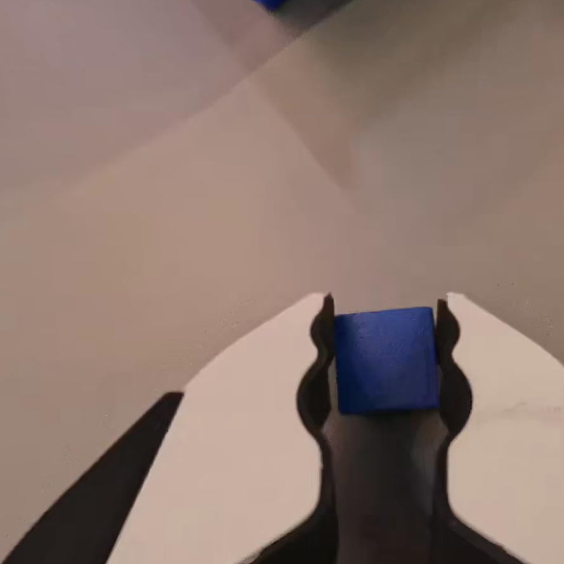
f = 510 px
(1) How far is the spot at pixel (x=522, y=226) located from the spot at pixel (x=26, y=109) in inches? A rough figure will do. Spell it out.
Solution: seven inches
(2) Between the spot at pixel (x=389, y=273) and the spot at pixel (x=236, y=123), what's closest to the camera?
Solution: the spot at pixel (x=389, y=273)
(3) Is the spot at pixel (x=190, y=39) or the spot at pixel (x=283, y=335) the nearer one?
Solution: the spot at pixel (x=283, y=335)
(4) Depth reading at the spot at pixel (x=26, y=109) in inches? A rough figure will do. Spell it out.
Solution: eight inches
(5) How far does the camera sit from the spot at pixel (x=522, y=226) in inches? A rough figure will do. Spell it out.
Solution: six inches
